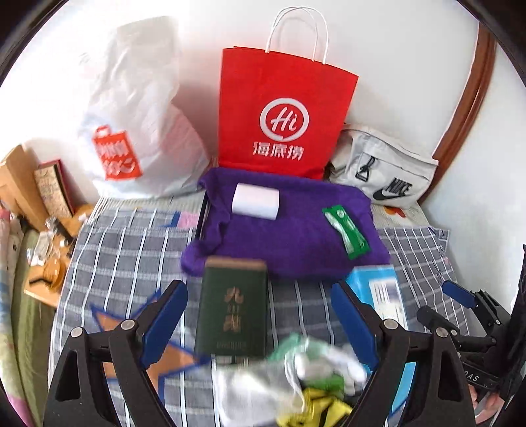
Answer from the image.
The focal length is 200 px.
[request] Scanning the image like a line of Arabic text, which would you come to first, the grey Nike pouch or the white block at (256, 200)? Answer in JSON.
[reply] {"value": "the grey Nike pouch"}
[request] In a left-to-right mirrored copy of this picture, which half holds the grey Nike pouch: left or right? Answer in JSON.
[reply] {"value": "left"}
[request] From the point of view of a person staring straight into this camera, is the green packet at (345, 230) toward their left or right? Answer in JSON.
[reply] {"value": "left"}
